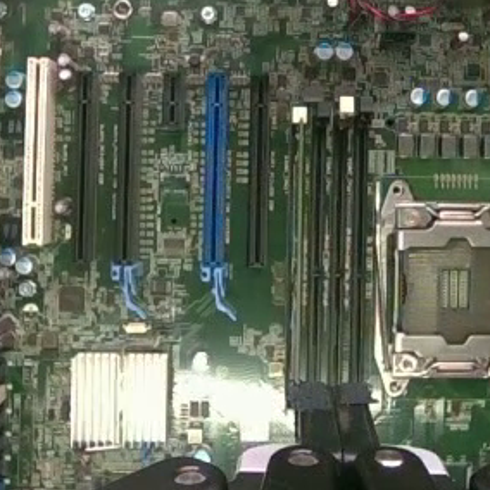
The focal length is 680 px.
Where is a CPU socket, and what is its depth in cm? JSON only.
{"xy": [458, 316], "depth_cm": 32.8}
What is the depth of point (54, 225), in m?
0.323
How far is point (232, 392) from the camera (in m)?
0.325
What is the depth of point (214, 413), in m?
0.324
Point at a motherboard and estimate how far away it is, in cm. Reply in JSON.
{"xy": [247, 192], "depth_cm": 32.7}
